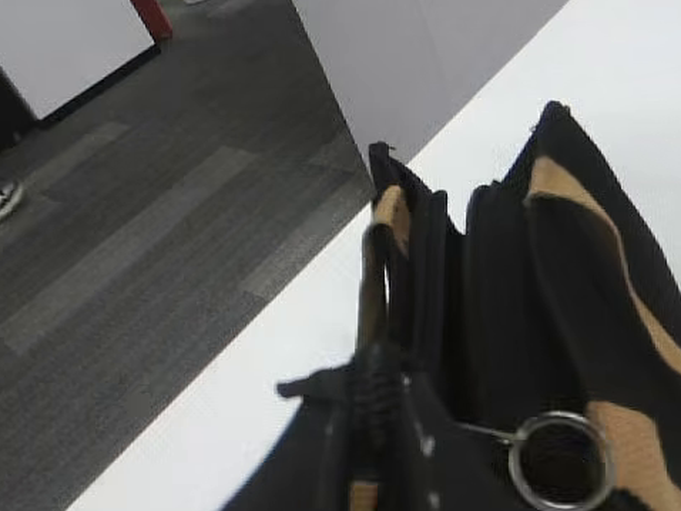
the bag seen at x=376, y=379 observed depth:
11 cm
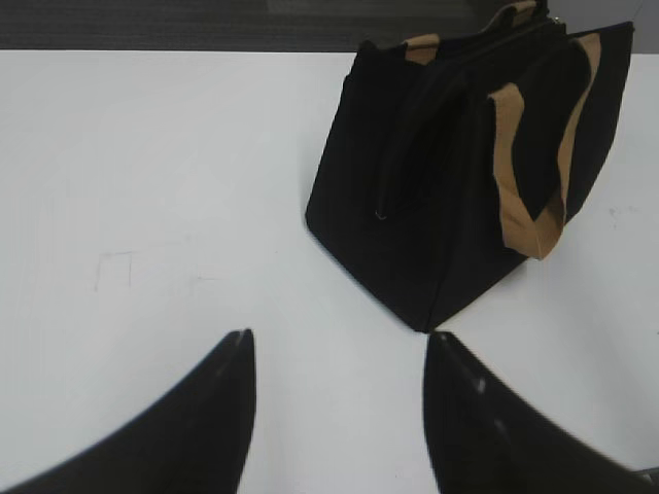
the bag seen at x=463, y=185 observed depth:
31 cm
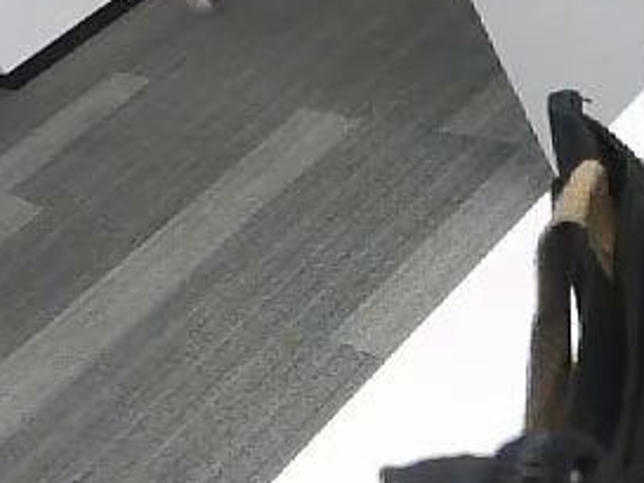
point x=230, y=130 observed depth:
247 cm
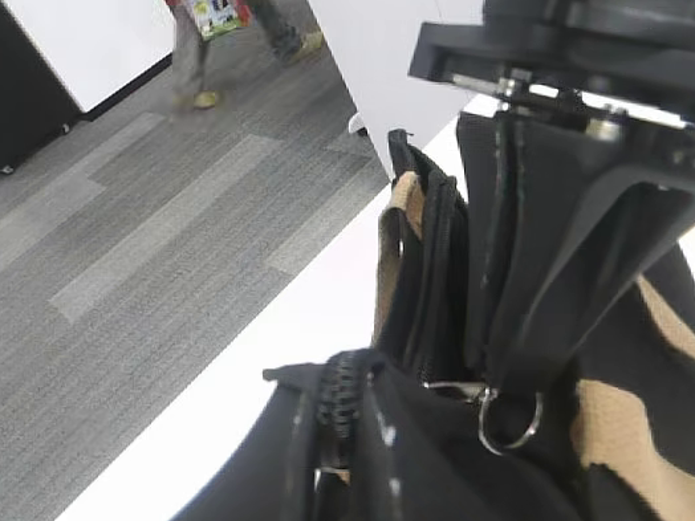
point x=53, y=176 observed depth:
286 cm
